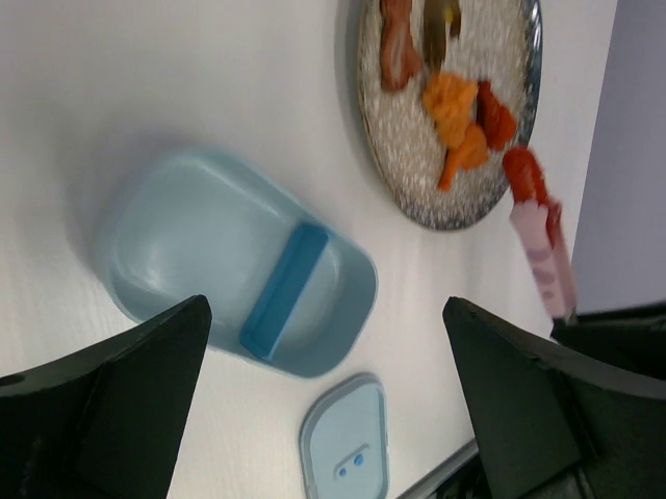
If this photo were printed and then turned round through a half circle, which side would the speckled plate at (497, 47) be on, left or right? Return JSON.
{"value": "left"}
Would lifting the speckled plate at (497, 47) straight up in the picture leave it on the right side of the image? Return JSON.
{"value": "yes"}
